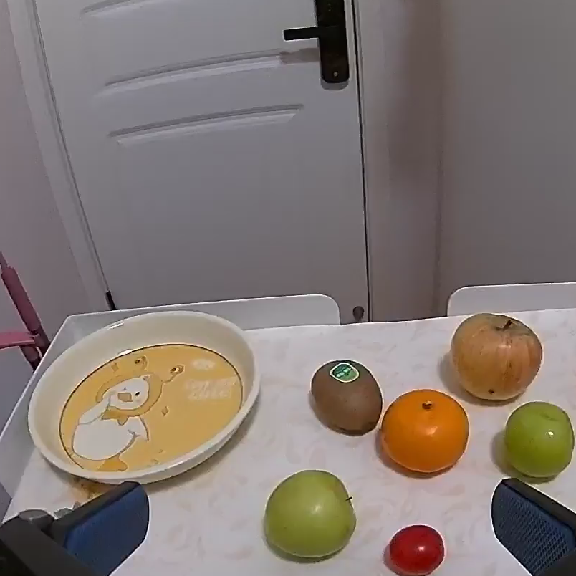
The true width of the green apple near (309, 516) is 5.4 centimeters.
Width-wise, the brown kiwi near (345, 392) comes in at 5.4 centimeters.
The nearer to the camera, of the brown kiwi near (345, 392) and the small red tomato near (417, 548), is the small red tomato.
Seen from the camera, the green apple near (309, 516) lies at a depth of 30.4 centimeters.
